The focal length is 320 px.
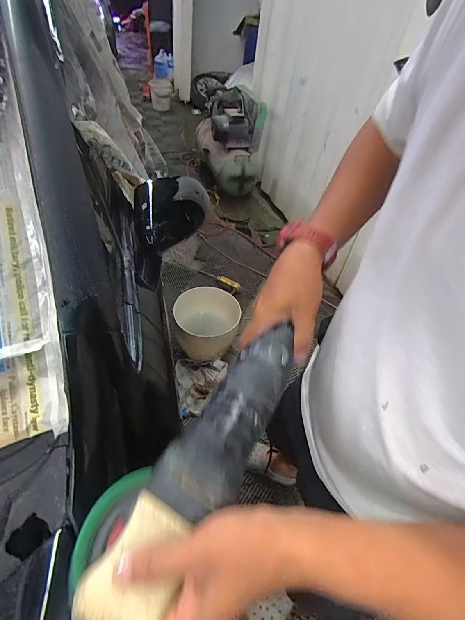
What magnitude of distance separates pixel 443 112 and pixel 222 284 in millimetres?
1833

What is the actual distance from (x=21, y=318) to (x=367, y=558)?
0.424m

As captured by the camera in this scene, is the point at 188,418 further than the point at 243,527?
Yes

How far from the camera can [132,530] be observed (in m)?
0.257

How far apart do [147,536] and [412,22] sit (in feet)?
6.404

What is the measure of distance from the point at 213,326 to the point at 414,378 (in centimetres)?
139.1

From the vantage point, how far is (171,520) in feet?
0.850

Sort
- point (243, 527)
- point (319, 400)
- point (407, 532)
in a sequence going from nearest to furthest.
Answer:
point (243, 527) < point (407, 532) < point (319, 400)

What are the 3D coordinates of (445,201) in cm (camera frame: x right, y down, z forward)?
(15.3, -7.8, 22.9)

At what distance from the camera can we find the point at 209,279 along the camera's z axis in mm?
2116

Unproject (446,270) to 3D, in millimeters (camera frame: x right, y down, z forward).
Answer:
(152, -28, 227)

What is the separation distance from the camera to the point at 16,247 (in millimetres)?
406

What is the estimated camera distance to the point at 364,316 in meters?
0.313

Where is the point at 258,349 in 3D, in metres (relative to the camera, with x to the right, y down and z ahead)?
(0.030, 0.046, 0.373)

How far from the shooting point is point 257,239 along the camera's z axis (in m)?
2.535

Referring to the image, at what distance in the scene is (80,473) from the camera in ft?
2.462

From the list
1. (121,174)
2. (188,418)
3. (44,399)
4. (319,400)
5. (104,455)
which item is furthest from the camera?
(188,418)

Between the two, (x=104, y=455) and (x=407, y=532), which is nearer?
(x=407, y=532)

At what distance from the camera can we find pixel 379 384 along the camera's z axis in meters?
0.311

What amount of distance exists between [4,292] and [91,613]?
0.335 metres

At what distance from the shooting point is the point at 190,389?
1516 mm

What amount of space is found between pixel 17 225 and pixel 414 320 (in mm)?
470

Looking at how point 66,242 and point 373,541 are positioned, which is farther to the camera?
point 66,242
